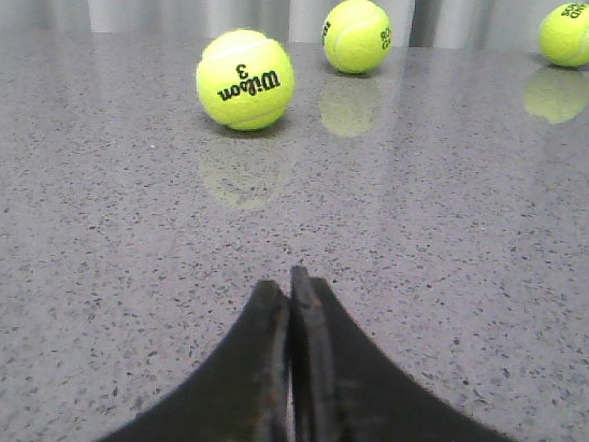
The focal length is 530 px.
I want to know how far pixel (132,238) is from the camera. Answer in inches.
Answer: around 9.9 in
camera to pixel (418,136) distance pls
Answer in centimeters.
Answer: around 37.9 cm
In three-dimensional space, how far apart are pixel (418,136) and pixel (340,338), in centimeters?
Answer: around 30.9 cm
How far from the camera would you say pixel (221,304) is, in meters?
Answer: around 0.214 m
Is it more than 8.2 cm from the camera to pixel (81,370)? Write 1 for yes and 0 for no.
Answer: 1
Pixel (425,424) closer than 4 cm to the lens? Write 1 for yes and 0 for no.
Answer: 0
